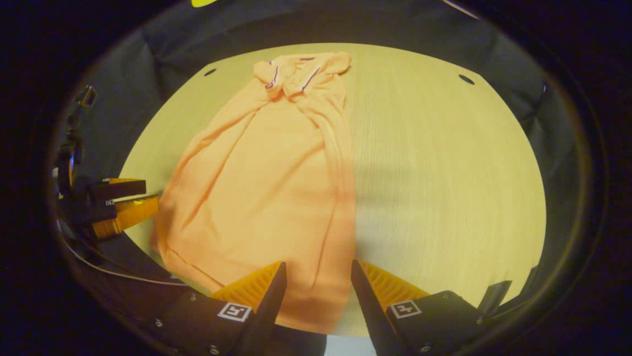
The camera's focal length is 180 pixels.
Which is further into the scene, point column 227, row 126 or point column 257, row 159? point column 227, row 126
What's the camera depth reading for point column 182, row 257? 162 mm
How far does point column 259, row 290 lie from the point of view of this shot? 89 mm
How much distance separates the camera from point column 328, row 306? 129 mm
Is point column 271, row 116 out past 200 mm from the camera? yes
Work out how far point column 206, row 139 is from the camera's viewpoint. 235 mm
